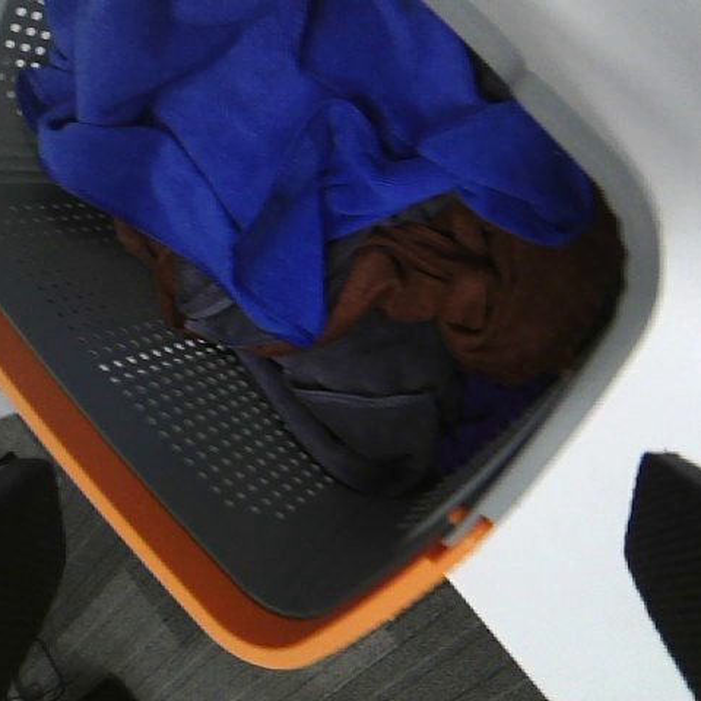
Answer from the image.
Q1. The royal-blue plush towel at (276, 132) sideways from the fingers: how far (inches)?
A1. left: 1.4 inches

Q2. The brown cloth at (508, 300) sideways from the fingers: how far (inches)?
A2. right: 3.5 inches

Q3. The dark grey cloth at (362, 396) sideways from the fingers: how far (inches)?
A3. right: 0.5 inches

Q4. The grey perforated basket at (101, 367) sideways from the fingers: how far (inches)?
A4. left: 5.1 inches

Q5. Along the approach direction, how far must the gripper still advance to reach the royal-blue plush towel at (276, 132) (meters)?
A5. about 0.328 meters

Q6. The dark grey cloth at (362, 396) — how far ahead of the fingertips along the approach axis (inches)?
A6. about 10.2 inches

